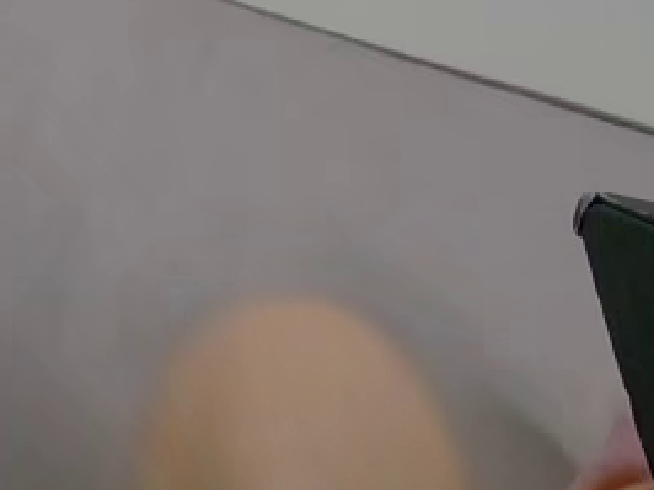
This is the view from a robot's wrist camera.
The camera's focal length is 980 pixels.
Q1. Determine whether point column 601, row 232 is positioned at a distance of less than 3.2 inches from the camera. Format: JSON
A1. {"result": false}

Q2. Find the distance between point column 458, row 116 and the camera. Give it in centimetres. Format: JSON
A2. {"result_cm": 17.4}

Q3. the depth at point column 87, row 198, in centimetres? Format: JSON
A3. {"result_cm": 14.3}

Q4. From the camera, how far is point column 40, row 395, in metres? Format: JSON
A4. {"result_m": 0.121}

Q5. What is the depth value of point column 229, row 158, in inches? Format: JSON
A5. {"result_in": 6.1}

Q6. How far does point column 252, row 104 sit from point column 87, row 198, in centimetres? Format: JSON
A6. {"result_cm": 3.4}

